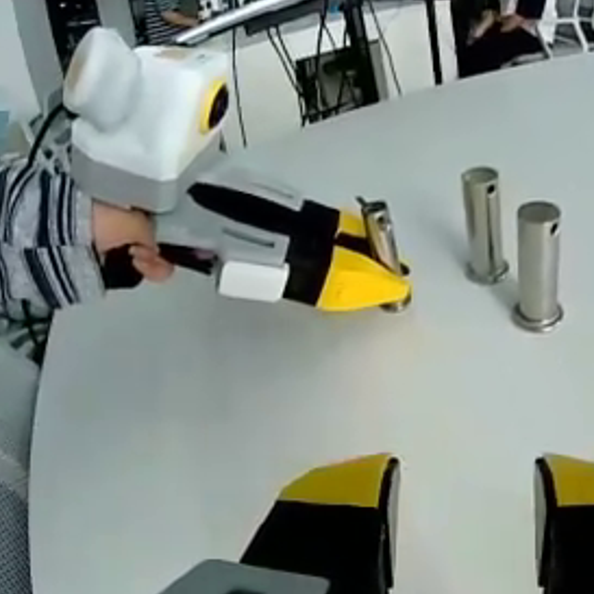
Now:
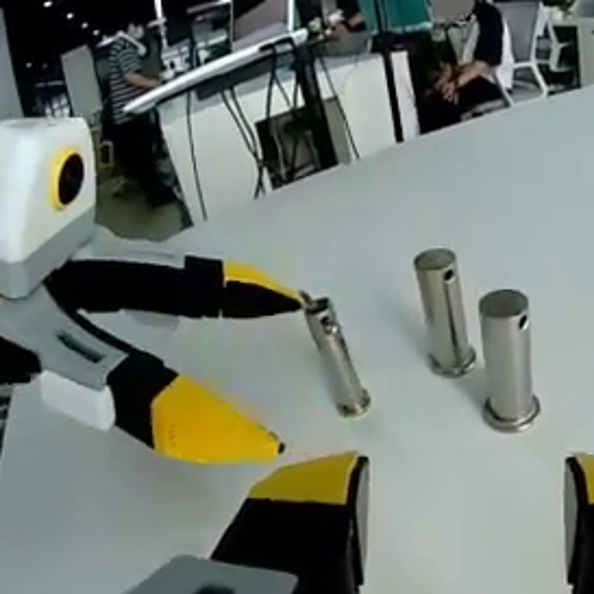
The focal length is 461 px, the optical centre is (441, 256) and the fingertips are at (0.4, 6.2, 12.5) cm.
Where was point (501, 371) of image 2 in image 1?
[531, 275]
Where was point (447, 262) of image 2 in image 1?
[489, 178]
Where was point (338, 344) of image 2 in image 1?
[389, 242]
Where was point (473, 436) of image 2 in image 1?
[501, 337]
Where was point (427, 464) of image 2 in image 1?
[457, 364]
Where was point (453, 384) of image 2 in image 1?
[487, 290]
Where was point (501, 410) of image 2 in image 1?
[528, 311]
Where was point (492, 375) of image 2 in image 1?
[523, 280]
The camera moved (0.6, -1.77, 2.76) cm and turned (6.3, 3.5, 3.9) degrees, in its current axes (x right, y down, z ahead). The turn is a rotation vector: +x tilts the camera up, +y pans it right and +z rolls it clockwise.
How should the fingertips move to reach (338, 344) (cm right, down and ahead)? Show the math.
In image 1: (389, 242)
Lens distortion: too large to triangulate
Estimated depth ≈ 19.7 cm
Right of the camera ≈ -4.6 cm
Down from the camera ≈ 3.9 cm
Offset = (right, down, depth) - fingertips = (-4.6, 3.9, 19.7) - (0.4, 6.2, 12.5) = (-5.0, -2.3, 7.2) cm
Between the fingers? no
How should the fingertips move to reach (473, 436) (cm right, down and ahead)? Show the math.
In image 1: (501, 337)
Lens distortion: too large to triangulate
Estimated depth ≈ 19.6 cm
Right of the camera ≈ 1.4 cm
Down from the camera ≈ 8.1 cm
Offset = (right, down, depth) - fingertips = (1.4, 8.1, 19.6) - (0.4, 6.2, 12.5) = (1.0, 1.9, 7.1) cm
Between the fingers? no
